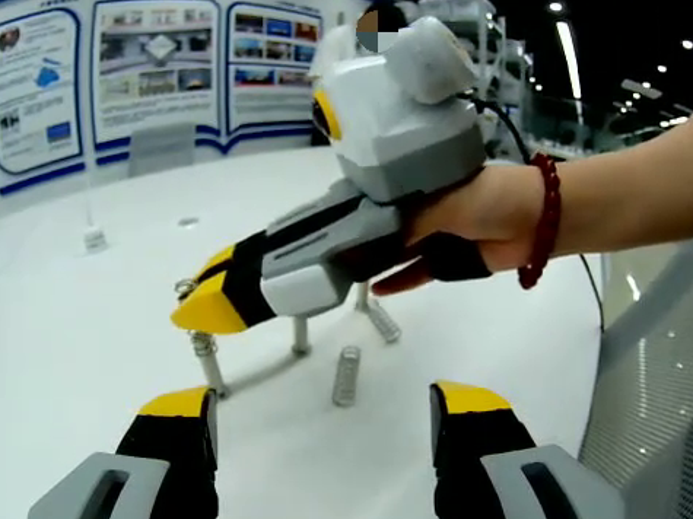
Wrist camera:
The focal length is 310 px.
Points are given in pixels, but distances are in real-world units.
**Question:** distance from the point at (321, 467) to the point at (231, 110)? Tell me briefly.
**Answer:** It comes to 96.7 inches.

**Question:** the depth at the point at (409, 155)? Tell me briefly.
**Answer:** Depth: 4.5 inches.

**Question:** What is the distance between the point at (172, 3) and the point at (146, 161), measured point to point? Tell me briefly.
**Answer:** approx 48.0 inches

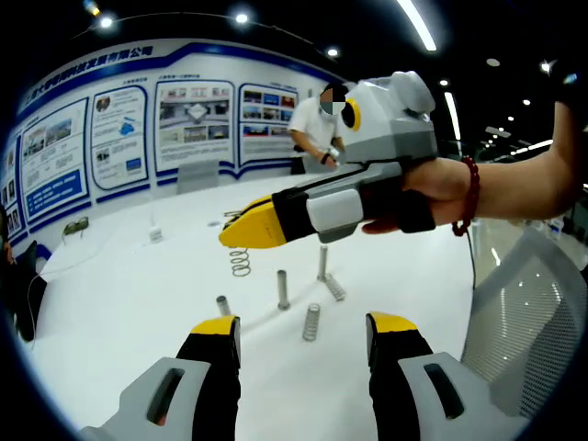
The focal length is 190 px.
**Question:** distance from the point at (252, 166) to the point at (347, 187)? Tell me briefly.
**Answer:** It comes to 98.8 inches.

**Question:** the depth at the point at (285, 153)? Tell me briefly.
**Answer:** Depth: 106.7 inches.

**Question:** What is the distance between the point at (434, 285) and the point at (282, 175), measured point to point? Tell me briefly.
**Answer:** approx 107.1 inches

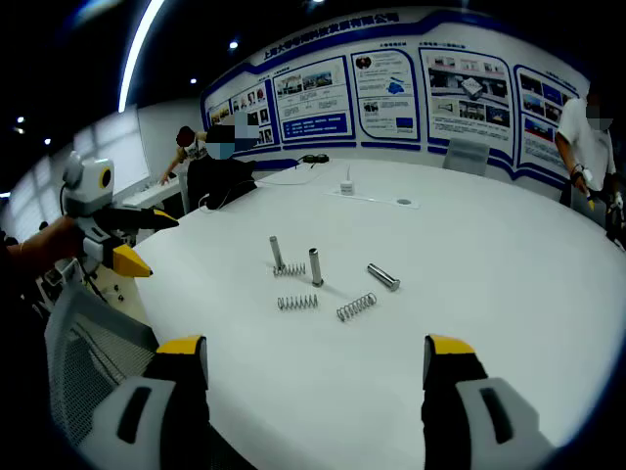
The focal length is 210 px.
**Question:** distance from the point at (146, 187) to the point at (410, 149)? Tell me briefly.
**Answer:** It comes to 150.3 inches.

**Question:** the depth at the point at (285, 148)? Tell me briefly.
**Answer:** Depth: 112.6 inches.

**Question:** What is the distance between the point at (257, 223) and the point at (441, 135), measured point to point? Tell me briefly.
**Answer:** approx 80.7 inches

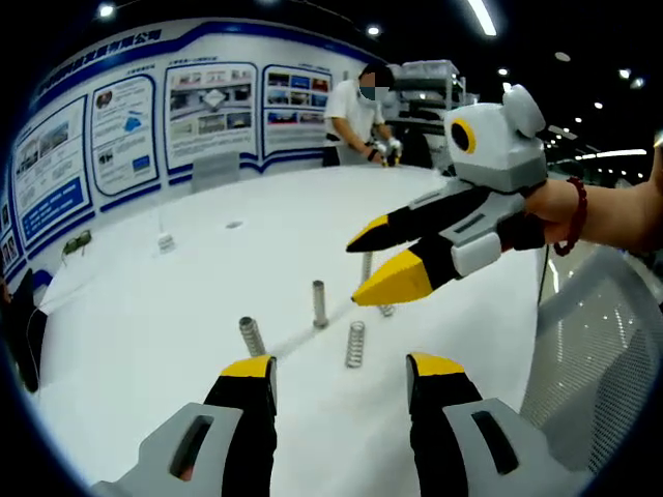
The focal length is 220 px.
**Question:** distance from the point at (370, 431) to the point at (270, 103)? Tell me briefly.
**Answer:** It comes to 101.2 inches.

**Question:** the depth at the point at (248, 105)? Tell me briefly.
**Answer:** Depth: 67.4 inches.

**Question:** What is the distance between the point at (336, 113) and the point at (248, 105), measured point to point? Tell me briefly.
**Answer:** approx 44.8 inches

